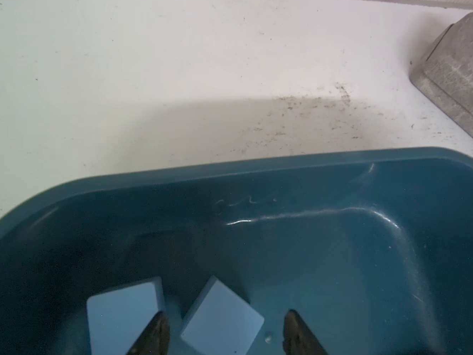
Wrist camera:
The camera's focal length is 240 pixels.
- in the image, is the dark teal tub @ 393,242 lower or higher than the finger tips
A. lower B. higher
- B. higher
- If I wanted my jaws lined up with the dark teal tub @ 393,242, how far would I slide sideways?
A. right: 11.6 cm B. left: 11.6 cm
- A. right: 11.6 cm
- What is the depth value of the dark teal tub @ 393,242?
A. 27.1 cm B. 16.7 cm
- B. 16.7 cm
